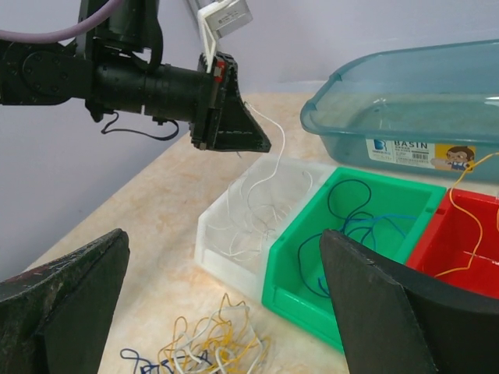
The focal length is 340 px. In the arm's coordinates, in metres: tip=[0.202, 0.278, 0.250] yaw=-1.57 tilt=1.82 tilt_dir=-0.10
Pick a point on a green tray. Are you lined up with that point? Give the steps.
Green tray: pixel (405, 198)
Going straight down, the gripper lands: below the picture
Error right in the picture ≈ 0.136 m
Error up in the picture ≈ 0.172 m
Picture right, in the arm's axes = (cos(yaw), sin(yaw)) = (cos(-1.57), sin(-1.57)) = (0.001, -1.000)
Picture up, in the arm's axes = (-sin(yaw), cos(yaw)) = (1.000, 0.001)
Move = error right × picture right + error up × picture up = 0.136 × (0.001, -1.000) + 0.172 × (1.000, 0.001) = (0.172, -0.136) m
Target = tip + move = (0.202, 0.278) + (0.172, -0.136) = (0.374, 0.142) m
Length of the move = √(0.172² + (-0.136)²) = 0.219 m
Lined up (within 0.02 m)? 0.219 ≥ 0.02, so no
